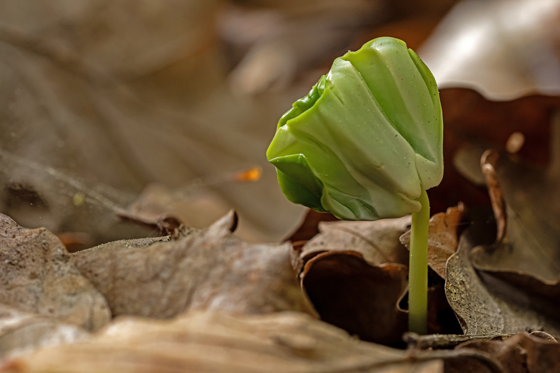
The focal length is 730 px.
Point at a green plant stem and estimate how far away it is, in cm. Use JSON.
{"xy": [418, 268], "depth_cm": 9.7}
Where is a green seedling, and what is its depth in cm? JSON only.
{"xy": [367, 147], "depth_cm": 9.2}
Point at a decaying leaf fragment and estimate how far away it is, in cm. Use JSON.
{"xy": [194, 274], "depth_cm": 9.1}
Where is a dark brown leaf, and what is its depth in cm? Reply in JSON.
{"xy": [362, 239], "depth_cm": 12.3}
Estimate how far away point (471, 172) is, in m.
0.158
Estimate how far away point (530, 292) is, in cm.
11.9
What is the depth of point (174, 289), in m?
0.090
